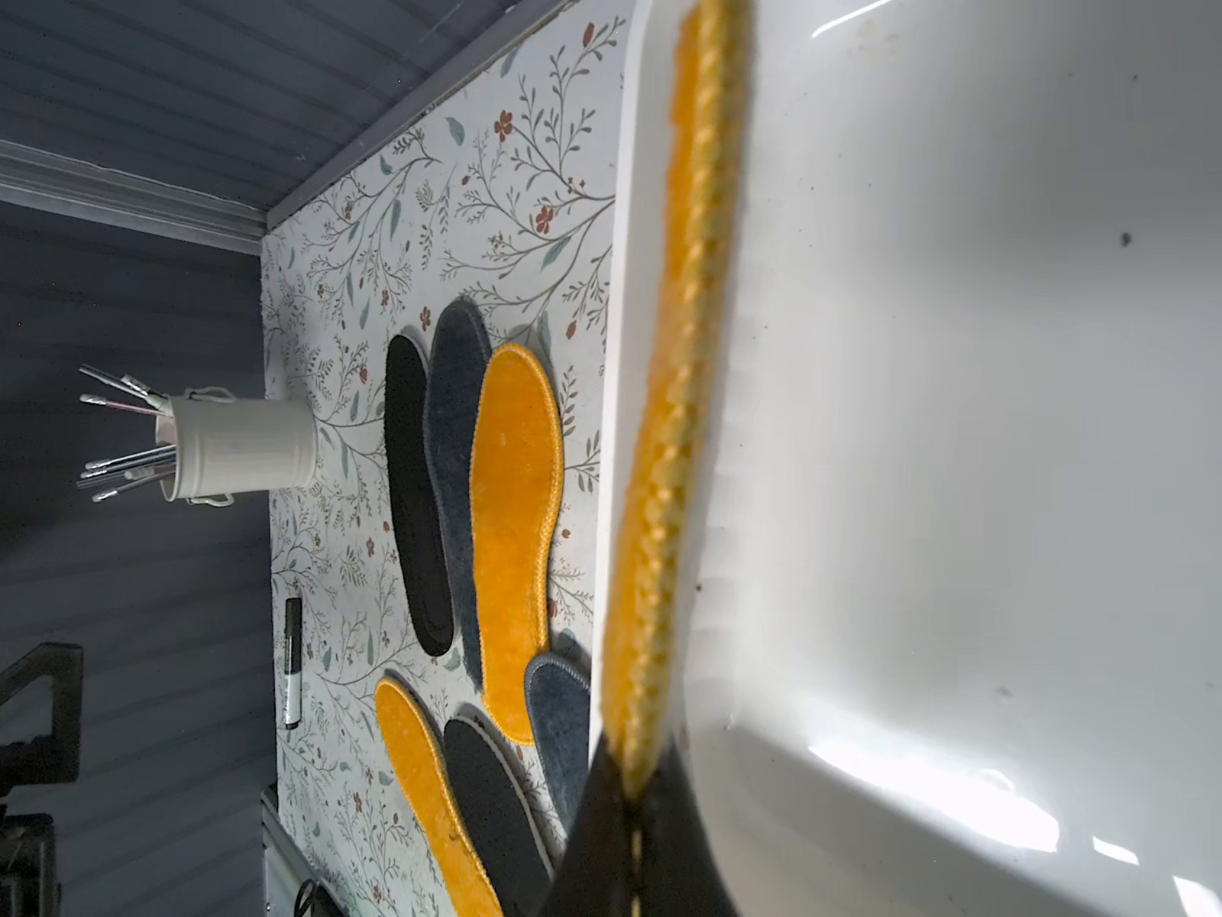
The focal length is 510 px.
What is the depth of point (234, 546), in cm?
69.3
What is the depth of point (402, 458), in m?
0.42
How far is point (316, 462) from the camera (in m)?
0.55
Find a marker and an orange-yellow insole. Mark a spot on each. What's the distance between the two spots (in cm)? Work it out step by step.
Marker: pixel (295, 603), depth ≈ 59.4 cm
Orange-yellow insole: pixel (520, 441), depth ≈ 31.5 cm
Gap in the image plane ≈ 36.7 cm
Depth gap = 59.4 - 31.5 = 27.9 cm
Total distance = √(gap in the image plane² + depth gap²) = √(36.7² + 27.9²) = 46.1 cm
